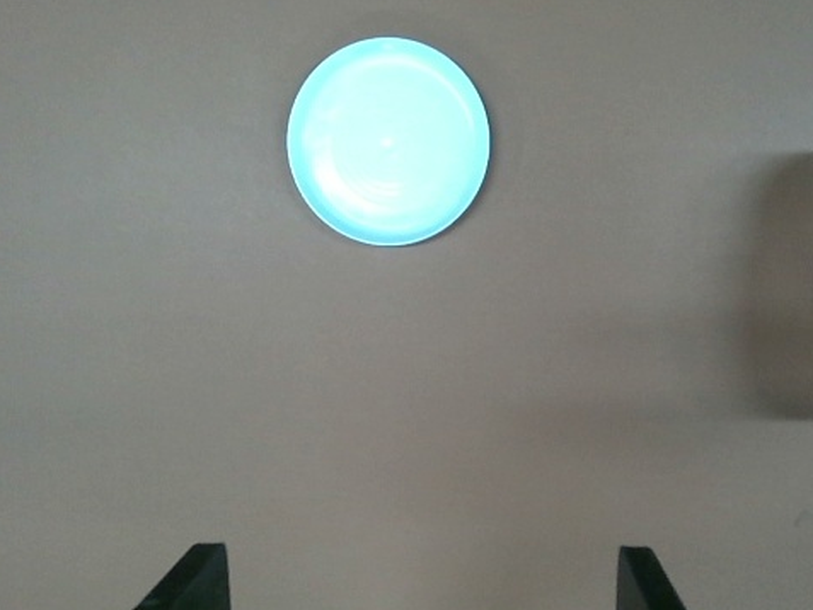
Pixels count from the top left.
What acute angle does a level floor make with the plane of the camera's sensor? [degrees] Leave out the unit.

8

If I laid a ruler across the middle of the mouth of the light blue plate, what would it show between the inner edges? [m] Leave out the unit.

0.166

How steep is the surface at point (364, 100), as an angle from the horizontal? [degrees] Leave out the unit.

1

